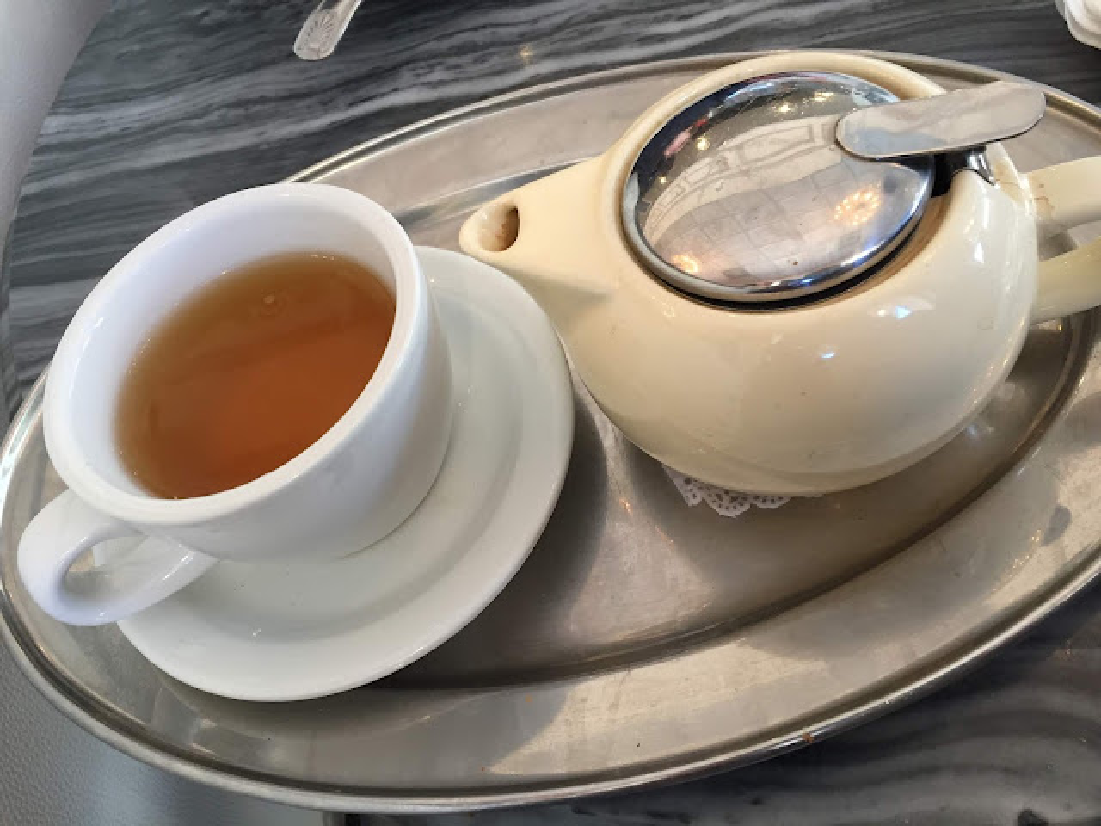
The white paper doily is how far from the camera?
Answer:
Approx. 376 mm.
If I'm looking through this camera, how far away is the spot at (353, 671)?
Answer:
Approx. 345 mm.
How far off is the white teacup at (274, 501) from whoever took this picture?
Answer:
Approx. 325 mm.
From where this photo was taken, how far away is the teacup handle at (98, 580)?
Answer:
Approx. 358 mm.
